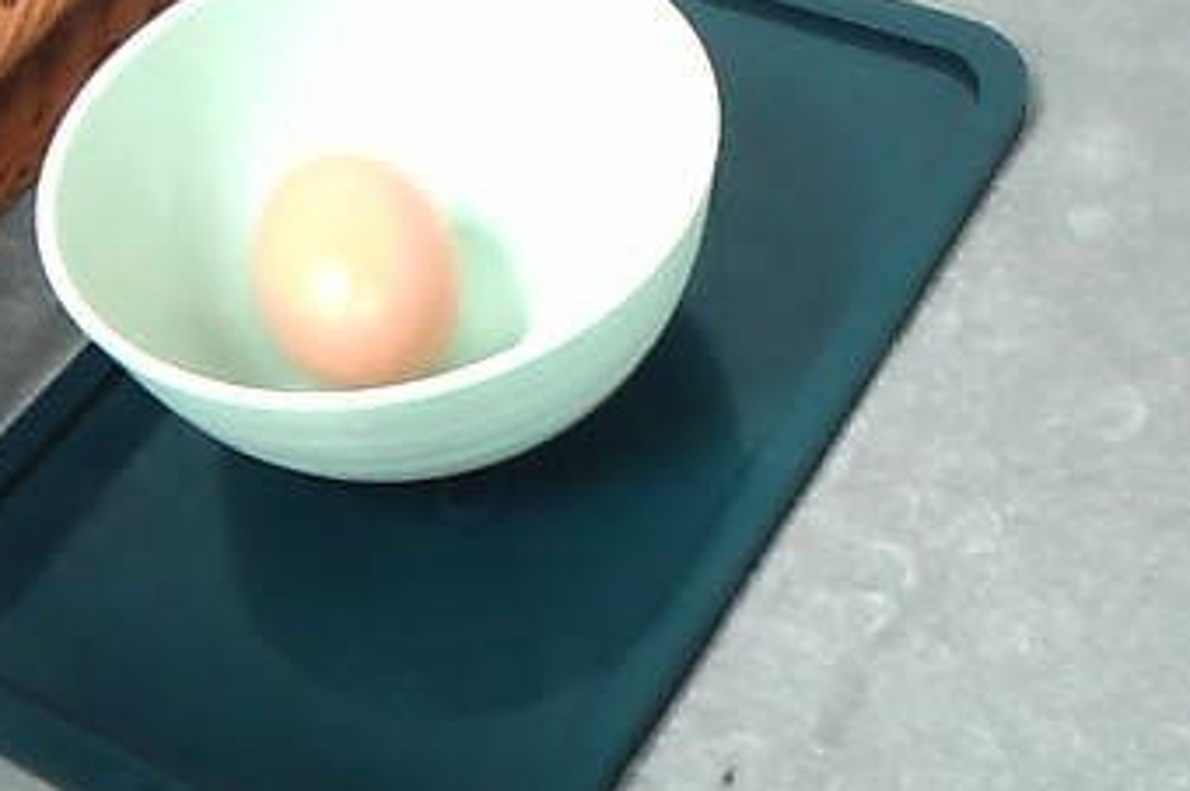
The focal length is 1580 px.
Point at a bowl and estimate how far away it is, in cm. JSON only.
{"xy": [502, 64], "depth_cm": 34.0}
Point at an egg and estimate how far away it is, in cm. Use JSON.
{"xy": [355, 267], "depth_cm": 31.4}
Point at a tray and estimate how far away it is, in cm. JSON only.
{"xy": [369, 698], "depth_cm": 31.2}
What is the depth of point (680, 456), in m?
0.337
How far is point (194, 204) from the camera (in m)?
0.329
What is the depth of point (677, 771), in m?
0.303
